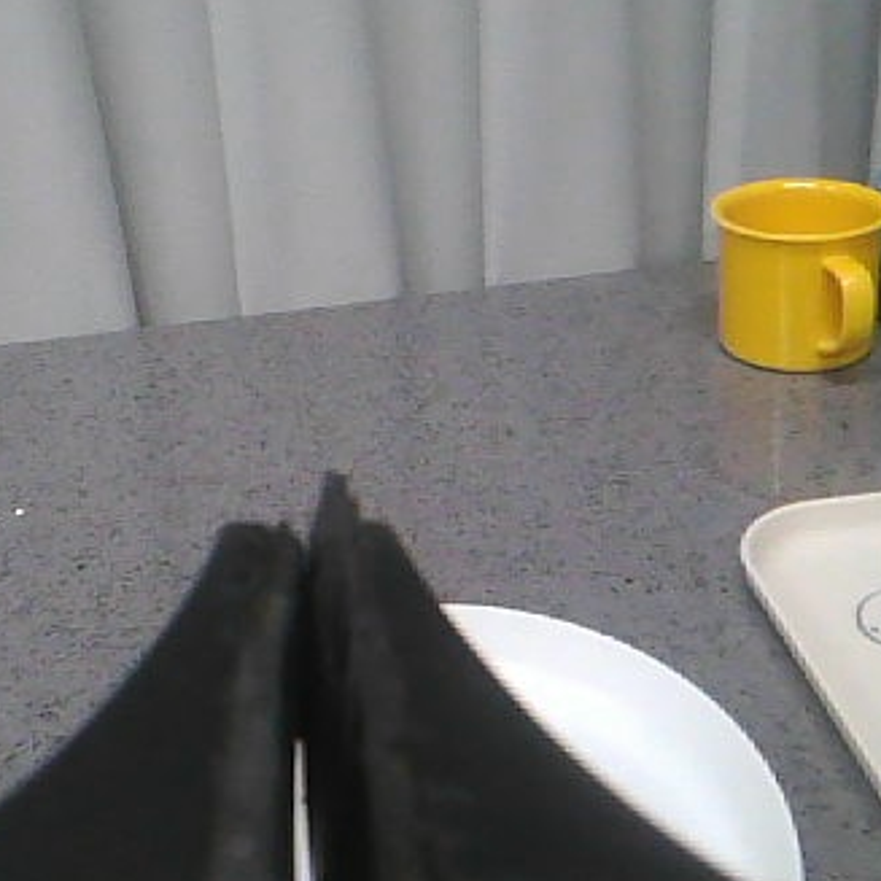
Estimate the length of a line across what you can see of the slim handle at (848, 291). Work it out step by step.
Physical size ~ 4.3 cm
Edge pixels: (845, 350), (851, 256)
Apparent size = sqrt((851 - 845)**2 + (350 - 256)**2) = 94 px
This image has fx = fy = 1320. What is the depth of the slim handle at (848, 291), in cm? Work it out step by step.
Distance = focal length * physical size / apparent size = 1320 * 4.3 / 94 = 60.4 cm
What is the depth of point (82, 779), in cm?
7.3
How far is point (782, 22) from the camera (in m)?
0.675
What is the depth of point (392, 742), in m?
0.078
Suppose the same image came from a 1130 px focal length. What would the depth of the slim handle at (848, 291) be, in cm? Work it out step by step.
Distance = focal length * physical size / apparent size = 1130 * 4.3 / 94 = 51.7 cm
